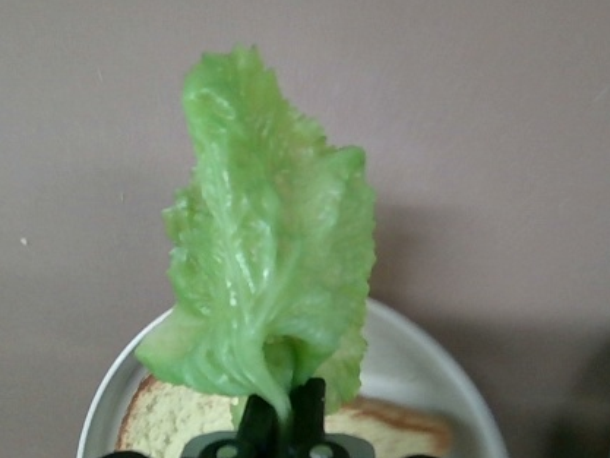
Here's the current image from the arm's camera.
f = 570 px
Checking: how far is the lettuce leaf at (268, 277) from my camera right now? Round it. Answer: I'd say 13 cm.
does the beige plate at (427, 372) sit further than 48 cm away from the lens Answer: No.
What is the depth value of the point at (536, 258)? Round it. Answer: The depth is 26 cm.
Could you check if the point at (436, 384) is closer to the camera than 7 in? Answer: No.
